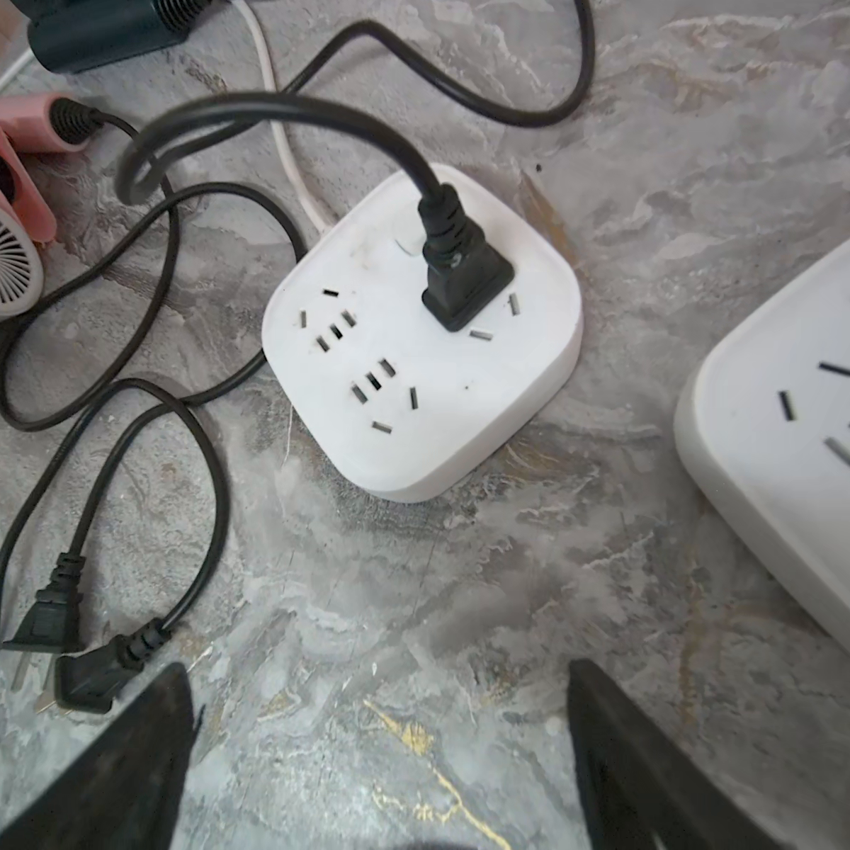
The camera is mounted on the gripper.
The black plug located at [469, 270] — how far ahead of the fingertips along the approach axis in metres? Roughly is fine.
about 0.08 meters
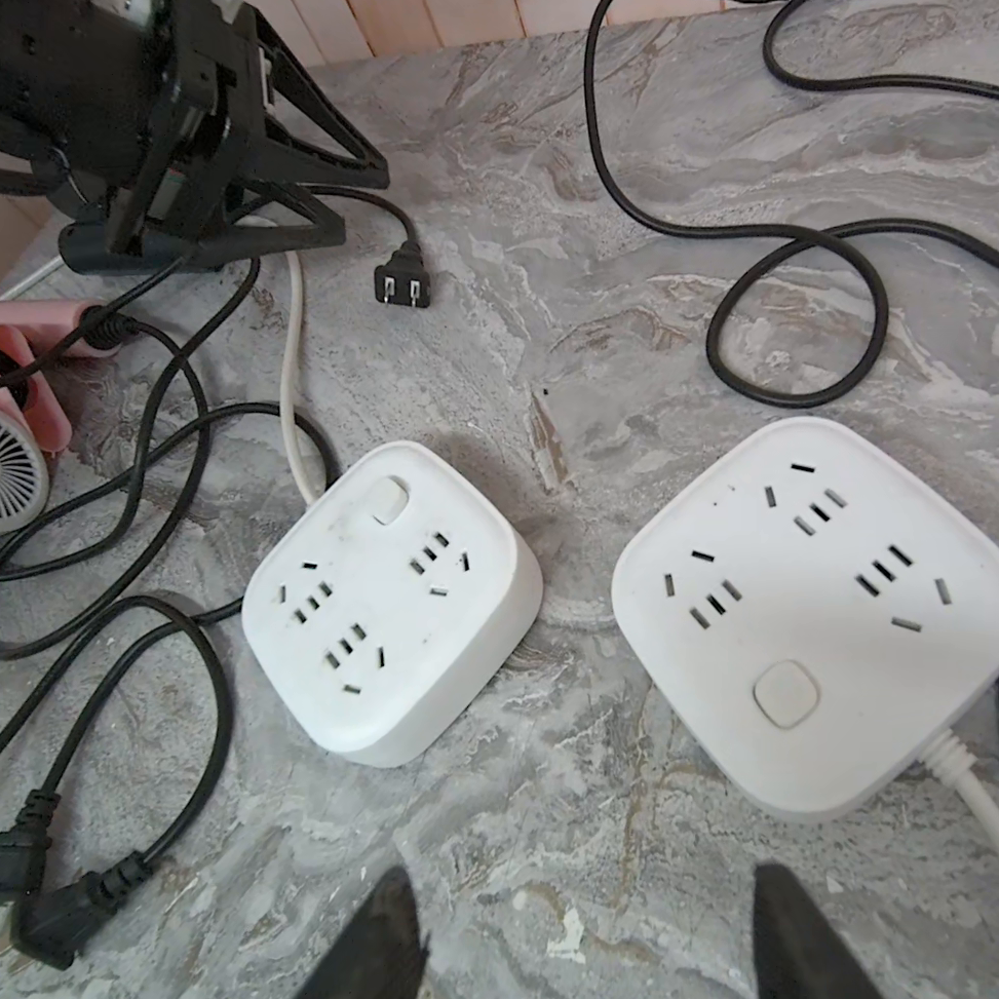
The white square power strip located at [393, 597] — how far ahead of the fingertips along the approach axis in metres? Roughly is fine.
about 0.15 meters
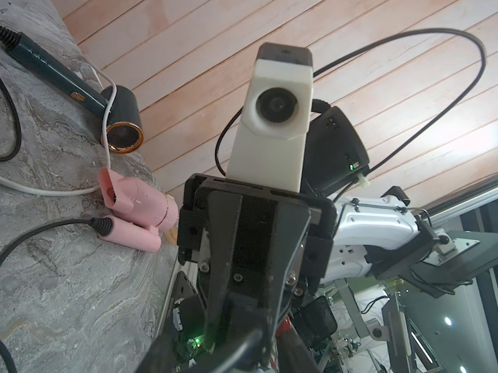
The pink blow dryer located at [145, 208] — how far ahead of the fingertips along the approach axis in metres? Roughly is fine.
about 0.33 meters
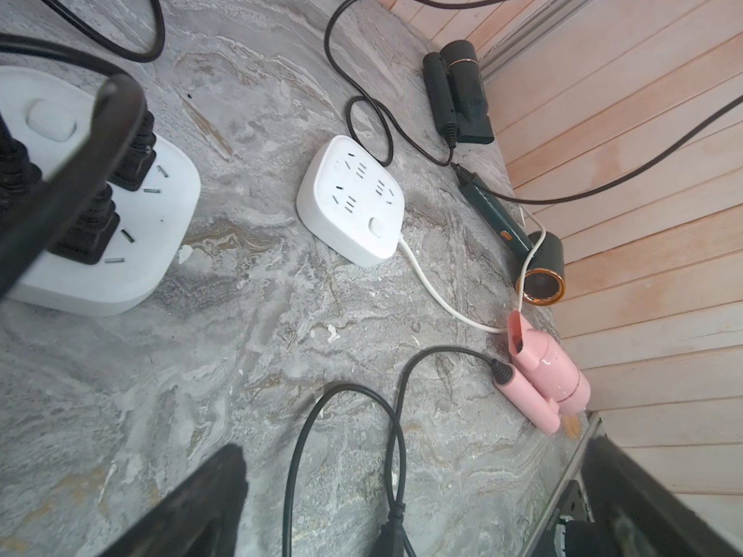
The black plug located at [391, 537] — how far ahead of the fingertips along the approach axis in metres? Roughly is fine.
about 0.07 meters
